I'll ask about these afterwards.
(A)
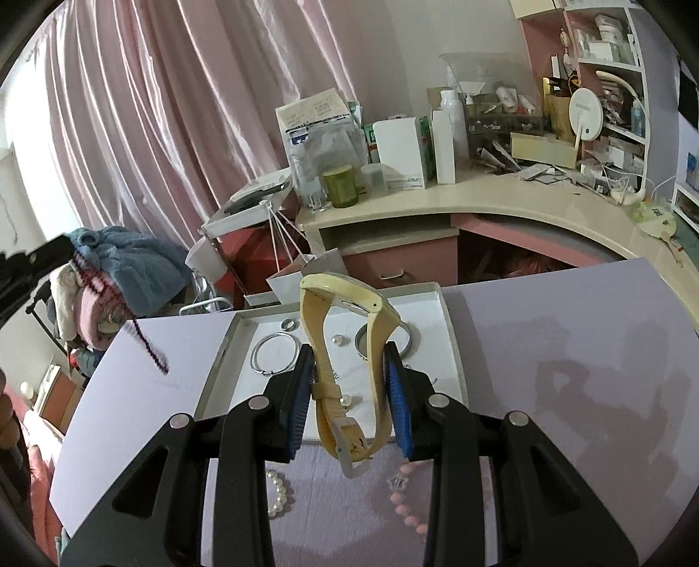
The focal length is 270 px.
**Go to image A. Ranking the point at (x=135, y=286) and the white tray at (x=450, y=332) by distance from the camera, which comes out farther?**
That would be the point at (x=135, y=286).

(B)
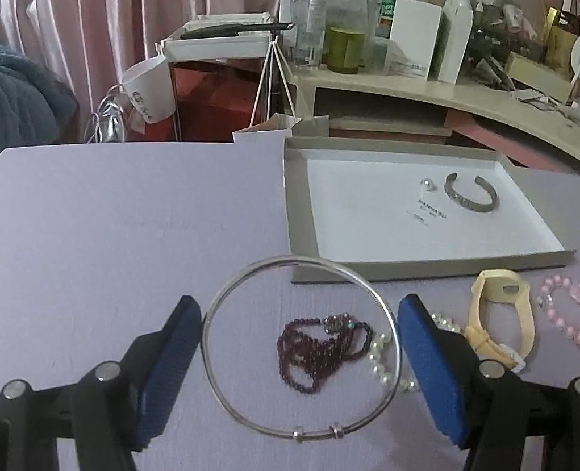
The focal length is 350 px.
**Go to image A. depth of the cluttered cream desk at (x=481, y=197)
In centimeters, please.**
I'd estimate 56cm.

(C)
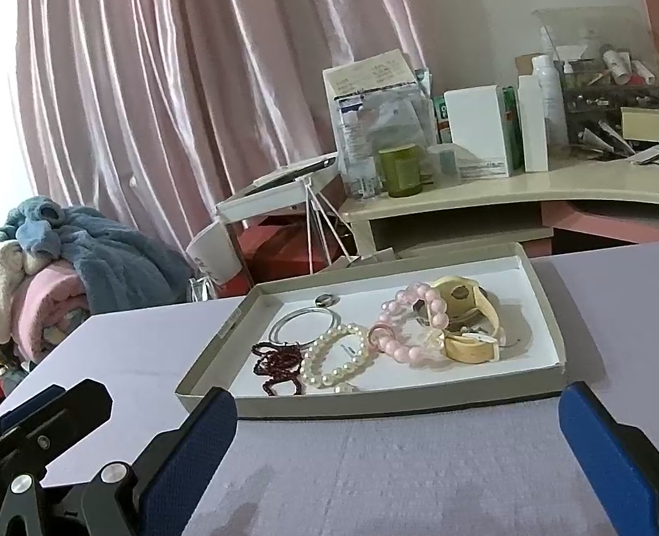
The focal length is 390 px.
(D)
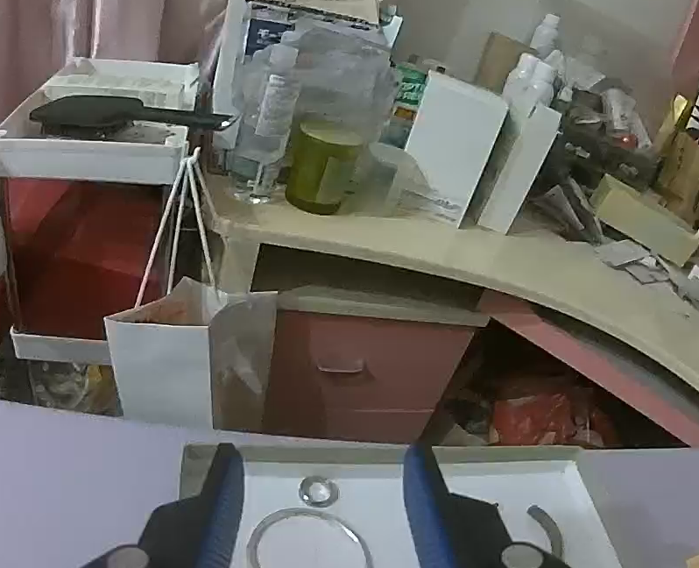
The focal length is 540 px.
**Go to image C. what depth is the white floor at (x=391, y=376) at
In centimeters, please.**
Its depth is about 28cm.

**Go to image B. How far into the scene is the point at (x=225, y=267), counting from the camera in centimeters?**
Close to 28cm.

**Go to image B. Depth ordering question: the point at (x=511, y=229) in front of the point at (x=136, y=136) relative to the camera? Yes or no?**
yes

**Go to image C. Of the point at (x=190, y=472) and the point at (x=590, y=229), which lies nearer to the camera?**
Pretty sure it's the point at (x=190, y=472).

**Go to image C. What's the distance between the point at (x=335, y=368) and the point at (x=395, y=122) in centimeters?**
Close to 58cm.

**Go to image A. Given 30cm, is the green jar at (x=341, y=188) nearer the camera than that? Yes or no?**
no

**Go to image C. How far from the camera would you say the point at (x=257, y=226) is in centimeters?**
Depth: 97cm.

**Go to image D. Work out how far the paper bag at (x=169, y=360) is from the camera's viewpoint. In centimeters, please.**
About 55cm.

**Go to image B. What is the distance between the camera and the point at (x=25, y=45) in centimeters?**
I'd say 78cm.

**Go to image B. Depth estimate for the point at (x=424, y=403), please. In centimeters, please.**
About 20cm from the camera.

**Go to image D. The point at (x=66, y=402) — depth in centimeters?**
Depth: 69cm.

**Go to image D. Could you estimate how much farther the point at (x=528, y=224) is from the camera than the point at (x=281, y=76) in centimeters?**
30cm farther.

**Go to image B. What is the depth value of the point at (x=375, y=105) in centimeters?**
Looks like 77cm.

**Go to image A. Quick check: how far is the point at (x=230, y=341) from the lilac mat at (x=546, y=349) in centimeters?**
It comes to 41cm.

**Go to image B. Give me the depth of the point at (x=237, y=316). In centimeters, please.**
Depth: 25cm.

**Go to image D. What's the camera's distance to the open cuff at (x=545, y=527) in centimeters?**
34cm or so.

